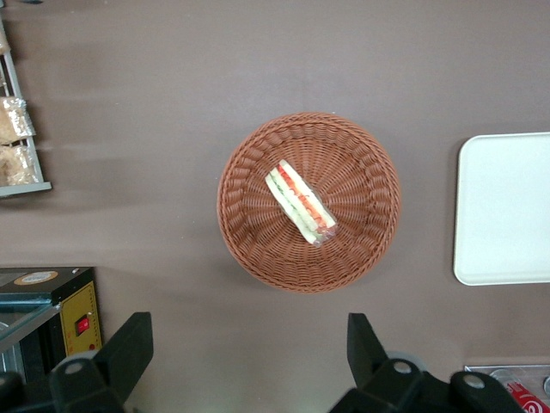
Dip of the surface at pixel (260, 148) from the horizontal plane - 60°
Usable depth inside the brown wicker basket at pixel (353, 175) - 0.045 meters
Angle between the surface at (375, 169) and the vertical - 26°
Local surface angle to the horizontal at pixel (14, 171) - 10°
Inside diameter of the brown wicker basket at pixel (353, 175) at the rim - 0.273 meters
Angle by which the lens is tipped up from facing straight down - 9°
